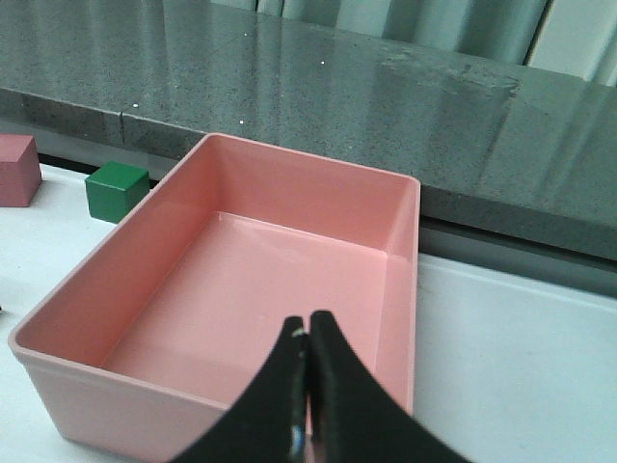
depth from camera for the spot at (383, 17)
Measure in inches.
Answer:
39.6
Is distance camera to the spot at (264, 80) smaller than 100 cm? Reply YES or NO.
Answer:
YES.
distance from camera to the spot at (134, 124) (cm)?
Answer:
55.6
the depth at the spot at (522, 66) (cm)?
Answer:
97.5
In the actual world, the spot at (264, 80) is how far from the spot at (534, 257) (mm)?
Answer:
450
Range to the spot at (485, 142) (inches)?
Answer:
24.8
